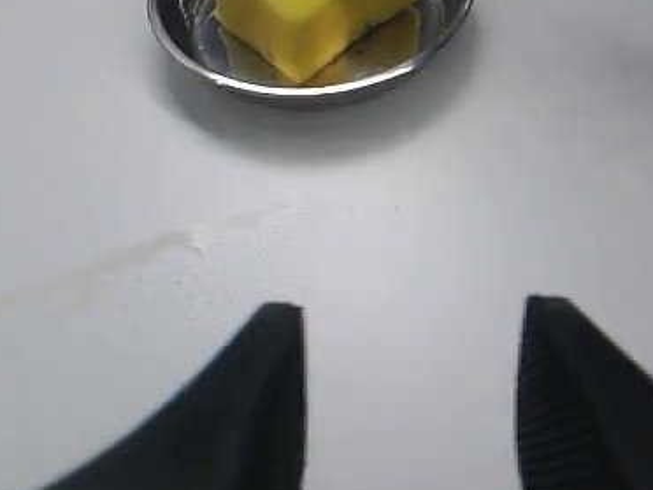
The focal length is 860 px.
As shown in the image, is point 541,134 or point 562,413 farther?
point 541,134

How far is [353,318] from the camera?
1.608ft

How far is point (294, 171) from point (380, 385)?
0.160m

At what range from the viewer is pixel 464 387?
459 millimetres

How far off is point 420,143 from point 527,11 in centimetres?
15.2

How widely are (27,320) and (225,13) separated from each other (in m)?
0.256

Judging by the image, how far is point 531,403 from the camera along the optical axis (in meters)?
0.113

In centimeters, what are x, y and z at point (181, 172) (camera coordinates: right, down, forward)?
(-9.3, -4.7, 56.7)

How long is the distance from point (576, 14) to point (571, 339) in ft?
1.856

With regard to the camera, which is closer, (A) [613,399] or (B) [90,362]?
(A) [613,399]

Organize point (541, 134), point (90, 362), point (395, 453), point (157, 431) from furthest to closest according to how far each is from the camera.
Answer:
point (541, 134)
point (90, 362)
point (395, 453)
point (157, 431)

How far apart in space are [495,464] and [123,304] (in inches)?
8.92

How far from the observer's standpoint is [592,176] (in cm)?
52.8

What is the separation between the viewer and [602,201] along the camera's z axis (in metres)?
0.516

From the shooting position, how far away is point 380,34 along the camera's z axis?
0.625 m

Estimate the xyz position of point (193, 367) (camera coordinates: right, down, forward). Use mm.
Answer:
(-71, 66, 485)

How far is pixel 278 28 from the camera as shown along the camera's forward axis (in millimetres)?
573

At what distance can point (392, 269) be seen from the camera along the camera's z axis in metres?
0.506

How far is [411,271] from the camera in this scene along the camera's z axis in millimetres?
504

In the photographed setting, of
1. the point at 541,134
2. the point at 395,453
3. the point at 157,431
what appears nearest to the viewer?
the point at 157,431

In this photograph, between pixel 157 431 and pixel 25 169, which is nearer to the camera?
pixel 157 431

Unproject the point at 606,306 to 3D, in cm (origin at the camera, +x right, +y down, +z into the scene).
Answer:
(15.6, 3.5, 47.5)

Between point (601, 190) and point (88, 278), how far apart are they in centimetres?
31.2
